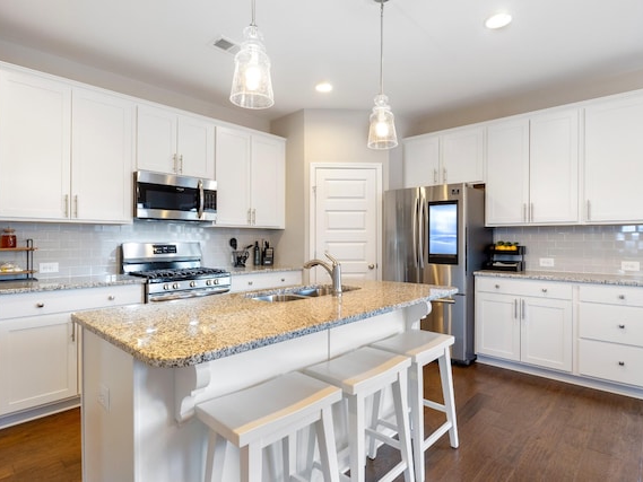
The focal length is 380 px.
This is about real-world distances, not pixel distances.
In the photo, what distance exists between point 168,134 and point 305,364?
2.63 m

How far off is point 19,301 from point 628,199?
4.56 meters

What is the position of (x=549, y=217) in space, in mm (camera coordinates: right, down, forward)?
(2124, -219, 3443)

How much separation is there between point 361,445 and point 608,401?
2.41m

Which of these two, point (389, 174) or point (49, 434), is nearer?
point (49, 434)

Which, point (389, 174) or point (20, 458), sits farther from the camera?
point (389, 174)

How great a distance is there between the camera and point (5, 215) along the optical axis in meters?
2.60

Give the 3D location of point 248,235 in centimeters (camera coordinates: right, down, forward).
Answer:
(-87, -7, 448)

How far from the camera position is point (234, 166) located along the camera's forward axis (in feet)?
13.0

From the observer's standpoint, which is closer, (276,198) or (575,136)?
(575,136)

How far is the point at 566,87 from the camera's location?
364 cm

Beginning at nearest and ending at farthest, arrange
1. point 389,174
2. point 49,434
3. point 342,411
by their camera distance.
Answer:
point 342,411
point 49,434
point 389,174

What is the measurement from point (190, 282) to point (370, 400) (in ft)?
6.01

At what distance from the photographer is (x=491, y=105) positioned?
4118 millimetres

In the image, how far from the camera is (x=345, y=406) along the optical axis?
1930 millimetres

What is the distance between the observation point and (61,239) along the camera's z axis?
3.10 meters

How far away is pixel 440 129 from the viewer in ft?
14.7

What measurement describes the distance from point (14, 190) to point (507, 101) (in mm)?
4485

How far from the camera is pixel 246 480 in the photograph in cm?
117

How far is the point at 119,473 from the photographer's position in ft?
4.51

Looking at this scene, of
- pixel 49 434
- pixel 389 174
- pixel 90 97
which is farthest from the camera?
pixel 389 174

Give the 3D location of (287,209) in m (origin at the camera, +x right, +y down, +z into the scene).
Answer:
(-0.40, -0.37, 4.47)

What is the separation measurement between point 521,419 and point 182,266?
10.4 ft
